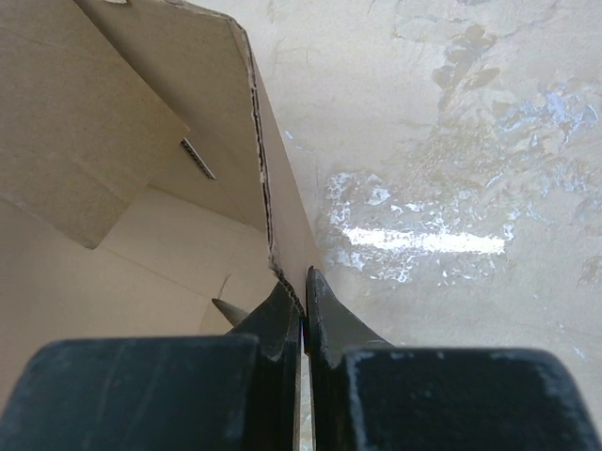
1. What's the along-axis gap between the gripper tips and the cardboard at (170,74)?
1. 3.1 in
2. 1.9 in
2. 1.9 in
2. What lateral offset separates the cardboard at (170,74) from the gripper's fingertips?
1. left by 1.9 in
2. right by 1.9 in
1. left by 1.9 in
